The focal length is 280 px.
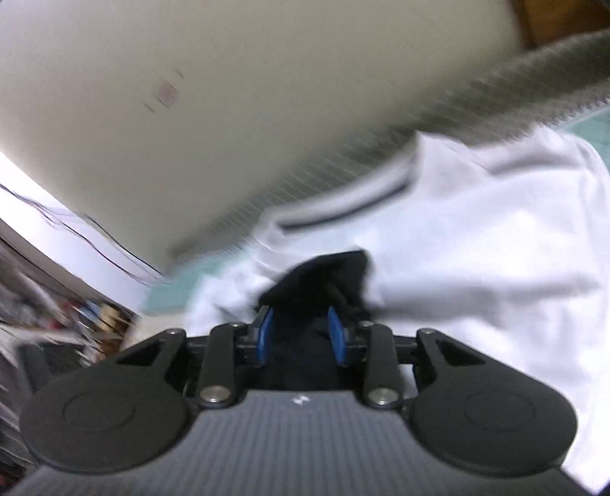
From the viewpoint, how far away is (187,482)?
0.03m

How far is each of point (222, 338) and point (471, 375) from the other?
7.3 cm

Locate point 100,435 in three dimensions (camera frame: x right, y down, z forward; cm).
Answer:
(-4.3, 3.6, 3.7)

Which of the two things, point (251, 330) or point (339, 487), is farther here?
point (251, 330)

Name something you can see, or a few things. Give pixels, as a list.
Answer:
- black garment [328, 274]

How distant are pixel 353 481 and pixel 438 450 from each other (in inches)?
0.70

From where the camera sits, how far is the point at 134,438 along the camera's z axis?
40 mm

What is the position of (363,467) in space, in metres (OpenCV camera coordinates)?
(0.010, 0.038, 0.040)

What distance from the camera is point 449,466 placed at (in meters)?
0.04

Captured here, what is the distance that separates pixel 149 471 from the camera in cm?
3.4

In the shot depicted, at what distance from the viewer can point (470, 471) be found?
0.114 ft

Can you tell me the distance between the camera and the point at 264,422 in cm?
5.2

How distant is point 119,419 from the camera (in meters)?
0.04

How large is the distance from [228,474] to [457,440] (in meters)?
0.04

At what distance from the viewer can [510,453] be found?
35 millimetres

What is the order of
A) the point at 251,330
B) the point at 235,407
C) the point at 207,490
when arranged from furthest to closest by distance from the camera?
the point at 251,330 > the point at 235,407 > the point at 207,490

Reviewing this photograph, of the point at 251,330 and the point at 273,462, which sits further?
the point at 251,330

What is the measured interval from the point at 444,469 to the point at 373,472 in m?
0.01
